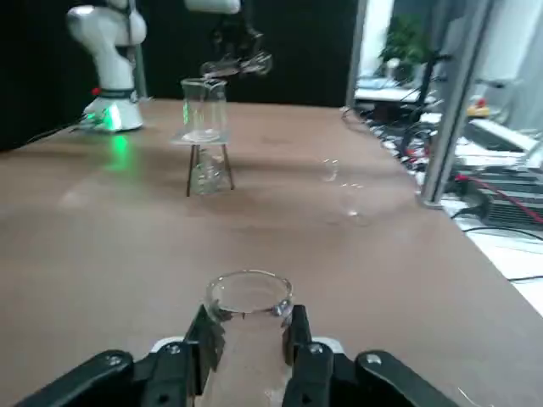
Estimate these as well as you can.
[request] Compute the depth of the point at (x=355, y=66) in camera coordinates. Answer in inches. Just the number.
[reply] 67.6
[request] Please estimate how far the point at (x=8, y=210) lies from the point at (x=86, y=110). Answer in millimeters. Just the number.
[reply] 646
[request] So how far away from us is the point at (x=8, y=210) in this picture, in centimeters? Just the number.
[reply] 65.2
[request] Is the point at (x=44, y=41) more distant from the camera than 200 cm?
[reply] no
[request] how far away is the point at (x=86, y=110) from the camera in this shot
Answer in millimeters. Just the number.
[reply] 1176
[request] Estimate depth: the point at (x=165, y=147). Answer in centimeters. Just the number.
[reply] 107.7
